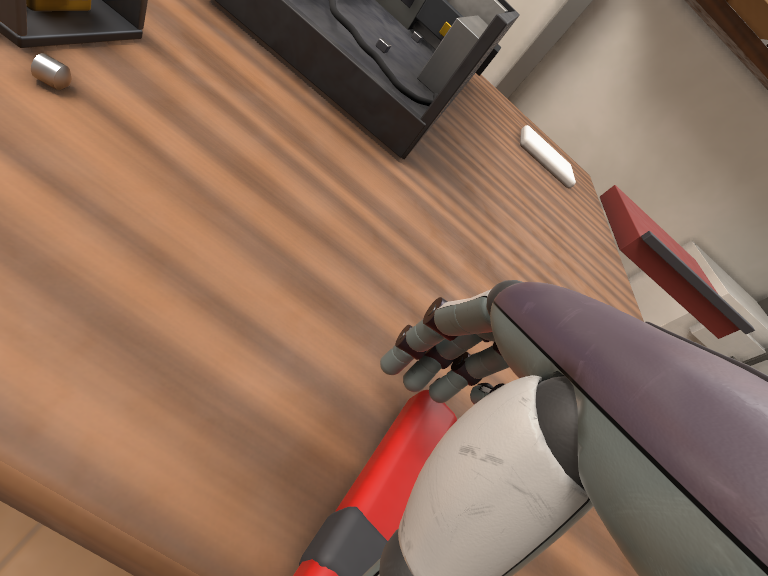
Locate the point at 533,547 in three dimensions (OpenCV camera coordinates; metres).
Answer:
(0.030, 0.052, 0.076)

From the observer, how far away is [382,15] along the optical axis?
795mm

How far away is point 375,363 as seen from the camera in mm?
259

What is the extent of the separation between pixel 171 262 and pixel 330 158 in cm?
21.2

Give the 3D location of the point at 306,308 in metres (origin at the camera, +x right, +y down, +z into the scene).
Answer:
(-0.052, 0.014, 0.253)

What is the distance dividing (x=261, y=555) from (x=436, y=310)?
130mm

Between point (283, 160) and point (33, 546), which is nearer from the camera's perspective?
point (283, 160)

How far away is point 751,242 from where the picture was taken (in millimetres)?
1804

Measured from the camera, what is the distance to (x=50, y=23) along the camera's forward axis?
259mm

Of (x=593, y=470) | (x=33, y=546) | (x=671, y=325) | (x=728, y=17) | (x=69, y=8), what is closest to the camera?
(x=593, y=470)

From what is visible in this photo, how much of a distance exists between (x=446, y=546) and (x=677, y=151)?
7.101 ft

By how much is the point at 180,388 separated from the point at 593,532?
0.307 metres

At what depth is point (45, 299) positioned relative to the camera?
171mm

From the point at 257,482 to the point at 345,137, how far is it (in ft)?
1.177

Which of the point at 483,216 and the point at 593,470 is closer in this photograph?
the point at 593,470

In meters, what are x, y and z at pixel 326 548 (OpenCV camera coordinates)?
(-0.023, 0.106, 0.155)

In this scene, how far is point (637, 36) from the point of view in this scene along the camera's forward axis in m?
1.508

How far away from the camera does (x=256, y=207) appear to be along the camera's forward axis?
0.281 m

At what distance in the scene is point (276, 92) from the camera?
395 mm

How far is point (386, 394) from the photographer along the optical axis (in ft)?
0.819

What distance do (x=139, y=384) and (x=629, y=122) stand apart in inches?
81.63

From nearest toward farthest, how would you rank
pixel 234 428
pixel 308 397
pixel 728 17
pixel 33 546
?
pixel 234 428
pixel 308 397
pixel 33 546
pixel 728 17

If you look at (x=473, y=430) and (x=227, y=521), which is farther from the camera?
(x=227, y=521)
